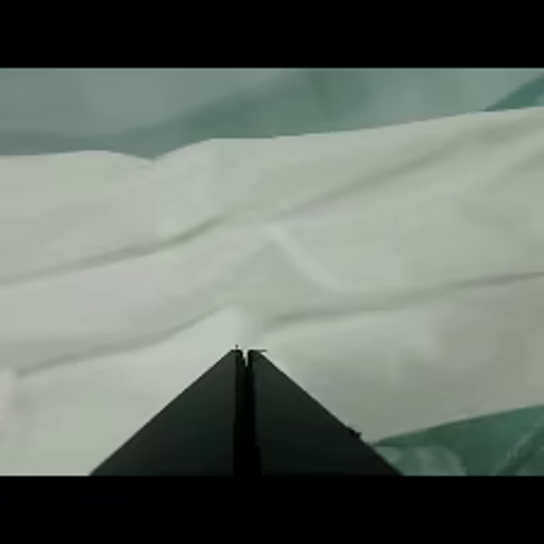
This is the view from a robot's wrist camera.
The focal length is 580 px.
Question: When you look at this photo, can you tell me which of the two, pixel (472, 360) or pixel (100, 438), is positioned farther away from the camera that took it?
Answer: The more distant is pixel (472, 360).

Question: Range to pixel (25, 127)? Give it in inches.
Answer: Close to 9 inches.

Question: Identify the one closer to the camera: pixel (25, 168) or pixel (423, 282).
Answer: Pixel (25, 168) is in front.

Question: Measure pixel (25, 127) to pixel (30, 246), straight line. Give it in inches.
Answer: Best guess: 2 inches.

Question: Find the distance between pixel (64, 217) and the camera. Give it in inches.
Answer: Pixel (64, 217) sits about 10 inches away.

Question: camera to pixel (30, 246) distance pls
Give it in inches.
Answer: 9 inches, roughly.

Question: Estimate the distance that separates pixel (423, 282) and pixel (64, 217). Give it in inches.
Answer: Estimated: 9 inches.

